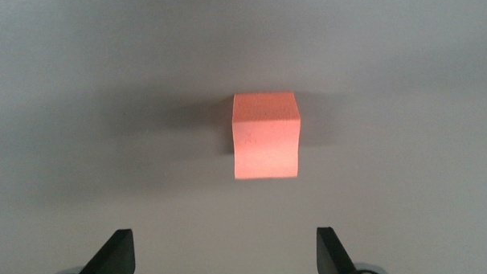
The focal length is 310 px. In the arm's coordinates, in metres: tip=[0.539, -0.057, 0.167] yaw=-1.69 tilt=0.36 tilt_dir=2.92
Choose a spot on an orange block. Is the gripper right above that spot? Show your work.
Orange block: at (266, 122)
Going straight down, the gripper lands at: (237, 126)
Error right in the picture ≈ 0.025 m
Error up in the picture ≈ 0.004 m
Picture right, in the arm's axes = (cos(yaw), sin(yaw)) = (cos(-1.69), sin(-1.69)) = (-0.119, -0.993)
Picture up, in the arm's axes = (-sin(yaw), cos(yaw)) = (0.993, -0.119)
Move = error right × picture right + error up × picture up = 0.025 × (-0.119, -0.993) + 0.004 × (0.993, -0.119) = (0.001, -0.025) m
Target = tip + move = (0.539, -0.057) + (0.001, -0.025) = (0.540, -0.082) m
Distance to move = √(0.001² + (-0.025)²) = 0.025 m
Lined up (within 0.02 m)? 0.025 ≥ 0.02, so no
